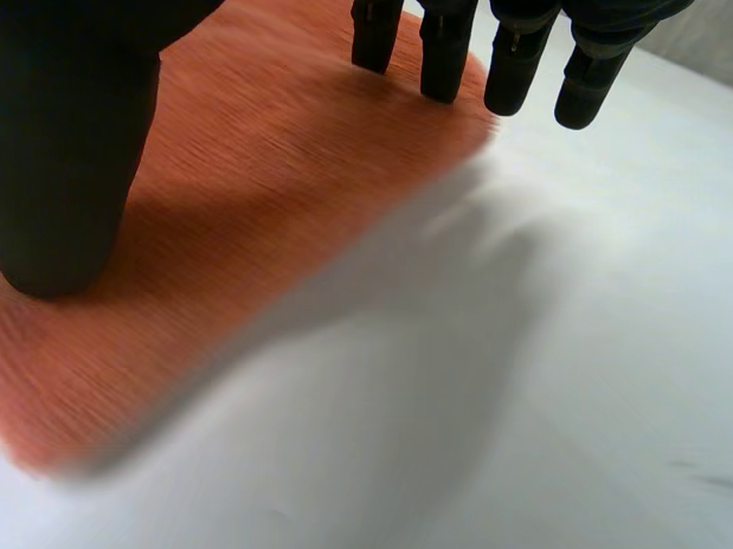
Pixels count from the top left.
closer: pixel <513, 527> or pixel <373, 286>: pixel <513, 527>
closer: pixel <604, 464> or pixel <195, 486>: pixel <195, 486>
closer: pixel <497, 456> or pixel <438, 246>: pixel <497, 456>
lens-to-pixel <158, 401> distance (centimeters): 11.8
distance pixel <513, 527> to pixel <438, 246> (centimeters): 10.3
